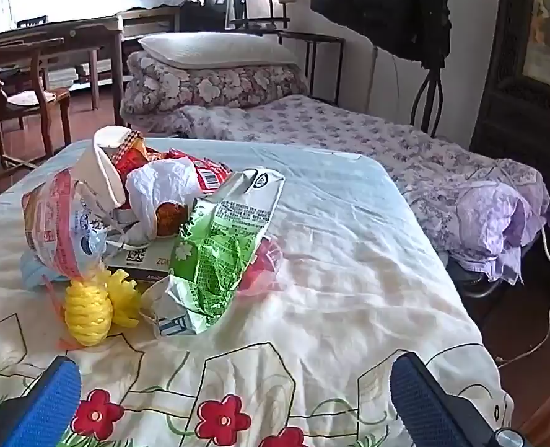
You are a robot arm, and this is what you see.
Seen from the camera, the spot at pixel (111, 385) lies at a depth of 19 cm.
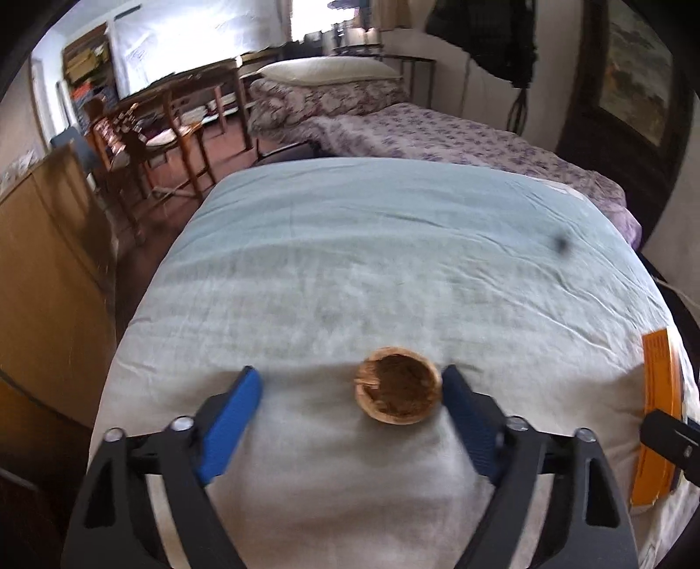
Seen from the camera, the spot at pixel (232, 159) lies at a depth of 157 cm.
